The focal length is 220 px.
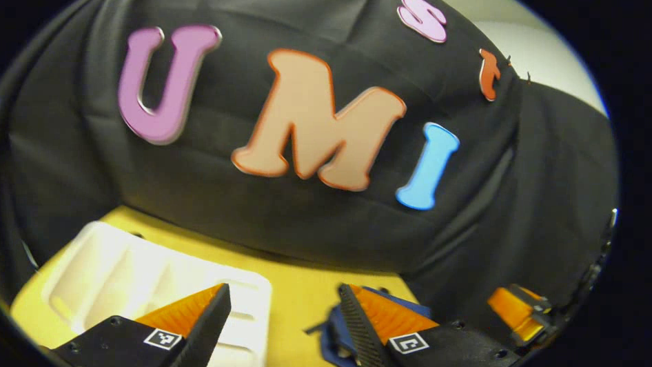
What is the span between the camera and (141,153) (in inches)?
15.72

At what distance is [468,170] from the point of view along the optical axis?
2.092 feet

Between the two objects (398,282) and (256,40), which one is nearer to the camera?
(256,40)

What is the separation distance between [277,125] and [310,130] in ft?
0.229

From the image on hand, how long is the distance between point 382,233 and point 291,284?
0.329 meters

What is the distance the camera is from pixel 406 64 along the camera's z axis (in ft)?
1.449

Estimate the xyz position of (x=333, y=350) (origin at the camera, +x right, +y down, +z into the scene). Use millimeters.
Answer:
(37, 435, 375)

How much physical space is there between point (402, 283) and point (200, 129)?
0.922 meters

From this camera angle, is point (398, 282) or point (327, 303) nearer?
point (327, 303)

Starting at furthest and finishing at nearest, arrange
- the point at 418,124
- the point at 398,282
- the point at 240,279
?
the point at 398,282, the point at 418,124, the point at 240,279

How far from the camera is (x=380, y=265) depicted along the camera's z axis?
0.736 metres

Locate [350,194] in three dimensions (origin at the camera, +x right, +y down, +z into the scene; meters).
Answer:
(0.064, 0.033, 0.566)

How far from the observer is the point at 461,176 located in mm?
641

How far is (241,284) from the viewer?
30.8 cm

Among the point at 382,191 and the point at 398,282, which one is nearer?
the point at 382,191

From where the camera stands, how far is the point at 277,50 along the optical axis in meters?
0.362

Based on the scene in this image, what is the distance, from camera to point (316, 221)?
1.922ft

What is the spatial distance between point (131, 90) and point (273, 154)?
1.314 feet

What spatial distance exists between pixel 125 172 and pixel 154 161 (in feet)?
0.422

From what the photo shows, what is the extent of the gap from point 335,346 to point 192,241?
53.7cm

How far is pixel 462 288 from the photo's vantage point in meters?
0.533

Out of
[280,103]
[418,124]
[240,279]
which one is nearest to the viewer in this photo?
[240,279]

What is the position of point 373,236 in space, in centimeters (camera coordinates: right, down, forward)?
(15.1, 18.6, 66.0)
